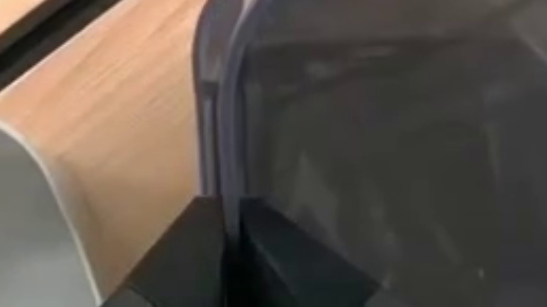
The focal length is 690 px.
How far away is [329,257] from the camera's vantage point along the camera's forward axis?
3.38 inches

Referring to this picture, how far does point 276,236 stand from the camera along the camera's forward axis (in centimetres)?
9.2

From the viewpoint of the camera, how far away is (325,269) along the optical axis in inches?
3.23

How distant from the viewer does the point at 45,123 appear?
243 millimetres

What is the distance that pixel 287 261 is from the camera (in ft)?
0.273

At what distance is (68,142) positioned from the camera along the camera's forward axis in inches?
9.60

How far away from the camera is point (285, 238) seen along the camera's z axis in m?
0.091

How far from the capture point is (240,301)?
0.094m
